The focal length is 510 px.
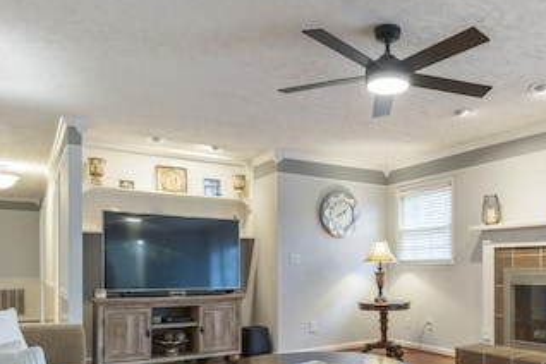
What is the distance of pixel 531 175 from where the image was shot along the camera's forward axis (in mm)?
4477

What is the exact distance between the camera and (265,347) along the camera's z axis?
5.59m

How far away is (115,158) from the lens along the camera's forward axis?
581cm

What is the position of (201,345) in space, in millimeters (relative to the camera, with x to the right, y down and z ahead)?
(-705, 1689, 5330)

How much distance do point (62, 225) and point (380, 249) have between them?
3.19m

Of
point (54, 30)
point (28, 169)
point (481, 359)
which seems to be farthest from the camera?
point (28, 169)

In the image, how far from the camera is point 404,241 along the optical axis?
6.06 metres

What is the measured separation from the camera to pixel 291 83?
3.77 meters

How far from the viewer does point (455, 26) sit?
9.01 ft

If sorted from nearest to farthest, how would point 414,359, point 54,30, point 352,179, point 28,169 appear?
point 54,30, point 414,359, point 352,179, point 28,169

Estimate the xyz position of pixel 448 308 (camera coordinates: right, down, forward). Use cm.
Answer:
(192, 138, 527)

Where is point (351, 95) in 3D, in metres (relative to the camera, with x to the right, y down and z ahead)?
(0.61, -0.65, 3.95)

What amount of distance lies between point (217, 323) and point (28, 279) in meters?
6.03

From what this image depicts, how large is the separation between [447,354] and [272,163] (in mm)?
2867

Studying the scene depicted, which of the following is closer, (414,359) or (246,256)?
(414,359)

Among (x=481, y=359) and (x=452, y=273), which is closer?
(x=481, y=359)

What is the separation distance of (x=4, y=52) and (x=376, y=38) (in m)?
2.23

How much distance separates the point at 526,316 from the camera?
4.26 metres

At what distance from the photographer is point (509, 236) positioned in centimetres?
448

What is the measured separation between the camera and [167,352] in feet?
17.3

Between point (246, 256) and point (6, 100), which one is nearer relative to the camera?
point (6, 100)

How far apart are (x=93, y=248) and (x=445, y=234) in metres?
3.73

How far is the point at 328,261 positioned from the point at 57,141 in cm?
302
